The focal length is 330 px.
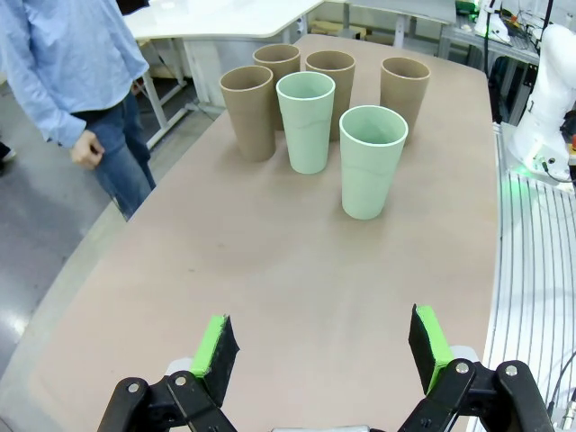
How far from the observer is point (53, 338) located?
1.312ft

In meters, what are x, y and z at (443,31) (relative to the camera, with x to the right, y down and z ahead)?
(0.922, -1.154, 1.577)

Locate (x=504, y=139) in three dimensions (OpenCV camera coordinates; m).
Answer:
(0.645, -0.251, 0.813)

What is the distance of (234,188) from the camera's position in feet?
1.84

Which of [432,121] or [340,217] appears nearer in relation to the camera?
[340,217]

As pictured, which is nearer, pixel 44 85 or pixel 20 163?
pixel 44 85

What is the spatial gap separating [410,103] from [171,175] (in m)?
0.46

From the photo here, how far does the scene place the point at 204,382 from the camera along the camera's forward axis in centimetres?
9.5

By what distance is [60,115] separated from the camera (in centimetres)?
64.4

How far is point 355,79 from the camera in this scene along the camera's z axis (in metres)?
0.77

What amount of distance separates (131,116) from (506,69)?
7.545ft

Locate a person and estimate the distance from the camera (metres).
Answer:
(72, 72), 0.661 metres

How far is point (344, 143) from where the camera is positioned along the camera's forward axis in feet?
1.31

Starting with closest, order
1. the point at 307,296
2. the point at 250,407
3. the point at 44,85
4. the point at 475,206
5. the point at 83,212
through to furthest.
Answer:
the point at 250,407 < the point at 307,296 < the point at 475,206 < the point at 44,85 < the point at 83,212

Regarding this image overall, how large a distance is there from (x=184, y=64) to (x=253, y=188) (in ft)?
8.02

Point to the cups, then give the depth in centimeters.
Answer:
(330, 72), 48.9 centimeters

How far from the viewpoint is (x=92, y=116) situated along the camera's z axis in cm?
80.4

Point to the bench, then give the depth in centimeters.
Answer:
(269, 271), 46.0 centimeters

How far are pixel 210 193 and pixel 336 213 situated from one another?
0.724ft

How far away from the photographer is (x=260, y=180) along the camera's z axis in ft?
1.87
